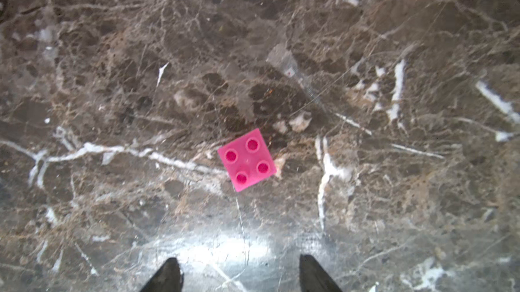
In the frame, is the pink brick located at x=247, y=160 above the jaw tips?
Yes.
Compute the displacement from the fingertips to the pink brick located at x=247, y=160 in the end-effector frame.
0.2 inches to the right, 1.0 inches up and 2.2 inches forward to get there.
